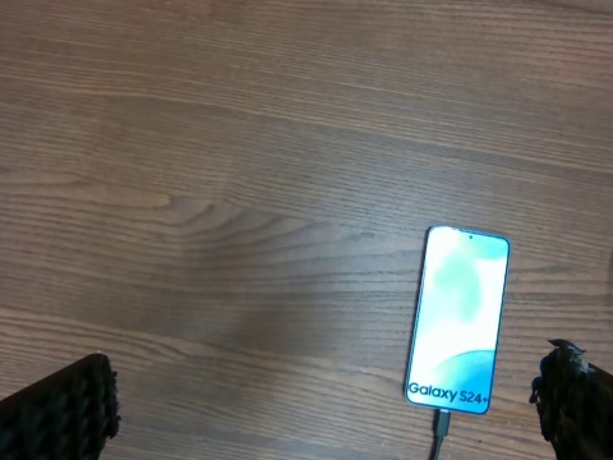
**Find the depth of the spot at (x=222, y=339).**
The range from the camera to the spot at (x=222, y=339) is 36.6 cm.

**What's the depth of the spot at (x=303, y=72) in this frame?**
The distance from the camera to the spot at (x=303, y=72) is 39.0 cm.

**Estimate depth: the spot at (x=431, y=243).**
The estimated depth of the spot at (x=431, y=243) from the camera is 36.9 cm.

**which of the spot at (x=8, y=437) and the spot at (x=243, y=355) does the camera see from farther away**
Between the spot at (x=8, y=437) and the spot at (x=243, y=355), the more distant from the lens is the spot at (x=243, y=355).

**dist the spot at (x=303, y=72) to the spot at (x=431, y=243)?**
The direct distance between the spot at (x=303, y=72) and the spot at (x=431, y=243) works out to 19.8 cm.

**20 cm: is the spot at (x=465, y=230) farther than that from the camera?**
Yes

